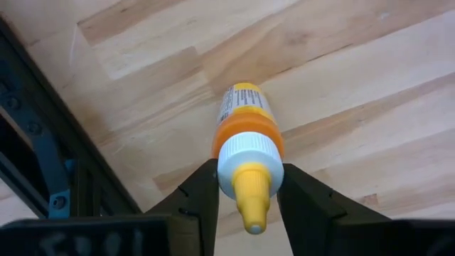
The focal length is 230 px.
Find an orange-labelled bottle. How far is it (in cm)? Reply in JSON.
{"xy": [247, 148], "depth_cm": 8.9}
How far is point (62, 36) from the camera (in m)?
0.160
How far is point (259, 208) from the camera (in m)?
0.076
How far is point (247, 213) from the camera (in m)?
0.076
